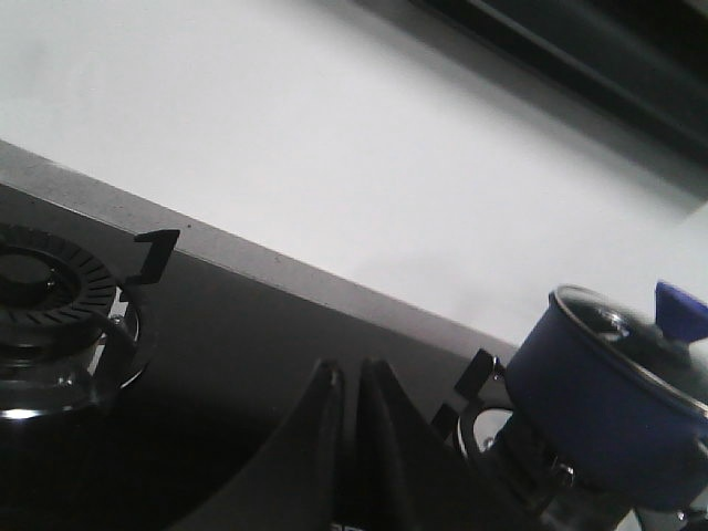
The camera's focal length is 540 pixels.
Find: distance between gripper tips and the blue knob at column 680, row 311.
About 34.7 centimetres

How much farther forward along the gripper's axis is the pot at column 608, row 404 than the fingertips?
About 19.3 centimetres

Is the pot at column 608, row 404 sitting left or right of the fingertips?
Right

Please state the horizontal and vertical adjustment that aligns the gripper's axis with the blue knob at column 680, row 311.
Right 22.9 centimetres, down 10.5 centimetres

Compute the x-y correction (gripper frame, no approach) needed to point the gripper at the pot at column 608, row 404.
Right 16.5 centimetres, down 14.7 centimetres

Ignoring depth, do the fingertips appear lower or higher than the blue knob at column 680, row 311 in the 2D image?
Lower

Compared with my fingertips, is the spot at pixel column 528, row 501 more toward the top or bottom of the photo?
Bottom

